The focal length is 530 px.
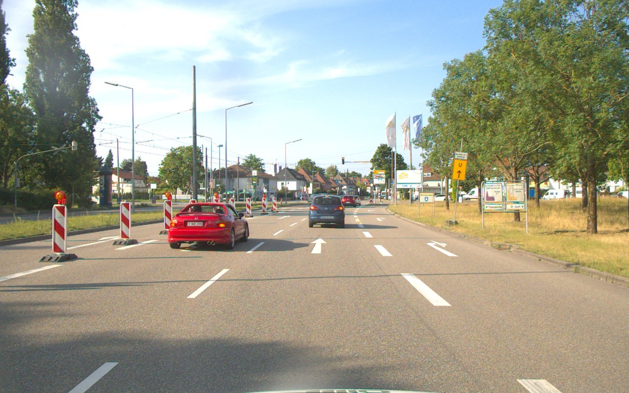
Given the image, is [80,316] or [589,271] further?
[589,271]

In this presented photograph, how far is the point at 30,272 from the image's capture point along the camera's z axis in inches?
398

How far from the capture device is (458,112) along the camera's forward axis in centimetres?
3034

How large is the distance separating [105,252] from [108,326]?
7905 millimetres

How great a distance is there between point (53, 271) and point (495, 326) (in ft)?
27.2

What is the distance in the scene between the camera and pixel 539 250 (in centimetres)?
1415

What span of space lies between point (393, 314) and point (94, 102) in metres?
75.3

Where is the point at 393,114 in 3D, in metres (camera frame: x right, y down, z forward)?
(9.01, -9.22, 64.82)

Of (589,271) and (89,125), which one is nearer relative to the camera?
(589,271)

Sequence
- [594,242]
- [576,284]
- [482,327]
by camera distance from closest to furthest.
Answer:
[482,327] < [576,284] < [594,242]

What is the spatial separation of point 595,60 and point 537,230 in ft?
28.3

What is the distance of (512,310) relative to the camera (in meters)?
7.20

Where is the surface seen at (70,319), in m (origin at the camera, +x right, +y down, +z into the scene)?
(-3.02, 1.46, 6.41)

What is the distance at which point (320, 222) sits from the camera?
24198 mm

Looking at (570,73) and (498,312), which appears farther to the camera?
(570,73)

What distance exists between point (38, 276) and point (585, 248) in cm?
1359

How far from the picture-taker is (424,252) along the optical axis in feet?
47.0

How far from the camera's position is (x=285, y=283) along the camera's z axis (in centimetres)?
916

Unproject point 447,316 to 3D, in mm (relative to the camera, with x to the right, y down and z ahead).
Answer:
(1615, 1487, 6683)

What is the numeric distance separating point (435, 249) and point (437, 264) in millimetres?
3328

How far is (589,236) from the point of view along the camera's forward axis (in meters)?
18.2

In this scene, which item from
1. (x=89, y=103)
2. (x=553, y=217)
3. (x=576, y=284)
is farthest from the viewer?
(x=89, y=103)

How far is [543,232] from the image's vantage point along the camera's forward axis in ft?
71.3
